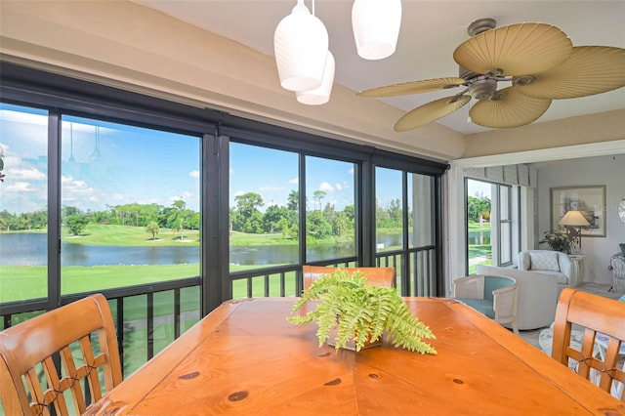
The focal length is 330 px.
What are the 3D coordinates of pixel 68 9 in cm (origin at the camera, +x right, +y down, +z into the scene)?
(-107, -87, 146)

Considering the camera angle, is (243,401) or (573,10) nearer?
(243,401)

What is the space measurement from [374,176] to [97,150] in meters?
2.52

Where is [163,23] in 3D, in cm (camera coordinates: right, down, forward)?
(-79, -97, 176)

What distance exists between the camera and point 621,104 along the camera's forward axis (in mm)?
3158

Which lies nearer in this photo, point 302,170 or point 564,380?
point 564,380

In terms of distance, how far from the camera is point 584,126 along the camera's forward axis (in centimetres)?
350

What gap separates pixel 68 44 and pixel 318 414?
177 cm

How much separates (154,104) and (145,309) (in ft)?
4.16

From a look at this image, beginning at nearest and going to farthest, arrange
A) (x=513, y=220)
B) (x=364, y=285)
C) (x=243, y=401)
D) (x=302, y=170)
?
(x=243, y=401) < (x=364, y=285) < (x=302, y=170) < (x=513, y=220)

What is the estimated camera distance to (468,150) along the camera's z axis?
4461 mm

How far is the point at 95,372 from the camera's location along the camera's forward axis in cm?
104

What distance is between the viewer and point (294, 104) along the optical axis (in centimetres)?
242

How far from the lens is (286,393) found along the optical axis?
789mm

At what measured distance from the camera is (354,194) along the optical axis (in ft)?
11.5

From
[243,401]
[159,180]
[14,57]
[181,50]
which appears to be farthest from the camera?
[159,180]

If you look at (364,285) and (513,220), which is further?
(513,220)

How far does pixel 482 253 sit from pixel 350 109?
3.95 metres

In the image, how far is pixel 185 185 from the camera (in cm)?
228

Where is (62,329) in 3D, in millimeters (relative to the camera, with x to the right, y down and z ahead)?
(-722, 352, 963)

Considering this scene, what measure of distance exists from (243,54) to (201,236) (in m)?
1.23

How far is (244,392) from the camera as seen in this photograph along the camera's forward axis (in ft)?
2.60

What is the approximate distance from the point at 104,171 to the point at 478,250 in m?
5.17
